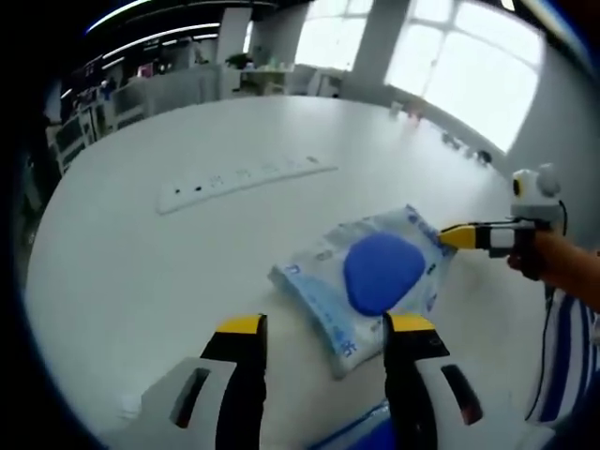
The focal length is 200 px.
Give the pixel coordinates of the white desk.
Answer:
(142, 253)

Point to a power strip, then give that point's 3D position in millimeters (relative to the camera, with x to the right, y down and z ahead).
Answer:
[246, 174], at (-108, -84, 276)

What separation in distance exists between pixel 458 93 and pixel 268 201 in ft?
7.872

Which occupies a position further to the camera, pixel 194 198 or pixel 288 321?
pixel 194 198

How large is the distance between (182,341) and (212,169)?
0.820ft

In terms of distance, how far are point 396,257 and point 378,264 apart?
2.8cm

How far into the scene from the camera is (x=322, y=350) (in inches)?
5.65

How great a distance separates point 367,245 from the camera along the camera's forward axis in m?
0.209

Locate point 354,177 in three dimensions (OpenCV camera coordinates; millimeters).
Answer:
(62, -92, 331)

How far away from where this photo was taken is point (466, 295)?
0.208 meters

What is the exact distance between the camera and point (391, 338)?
86mm

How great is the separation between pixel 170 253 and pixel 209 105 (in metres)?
0.627

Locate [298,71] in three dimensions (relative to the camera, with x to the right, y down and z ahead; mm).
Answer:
(-276, -2181, 2076)

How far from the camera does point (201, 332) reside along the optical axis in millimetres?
129

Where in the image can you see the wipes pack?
[368, 281]

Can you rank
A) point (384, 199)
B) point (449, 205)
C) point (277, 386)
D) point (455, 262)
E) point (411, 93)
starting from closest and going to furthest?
point (277, 386) → point (455, 262) → point (384, 199) → point (449, 205) → point (411, 93)

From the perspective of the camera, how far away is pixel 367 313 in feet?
0.537

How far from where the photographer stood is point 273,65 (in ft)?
7.643

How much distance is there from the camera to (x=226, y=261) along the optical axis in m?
0.179

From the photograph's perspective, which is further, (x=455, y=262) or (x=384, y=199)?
(x=384, y=199)
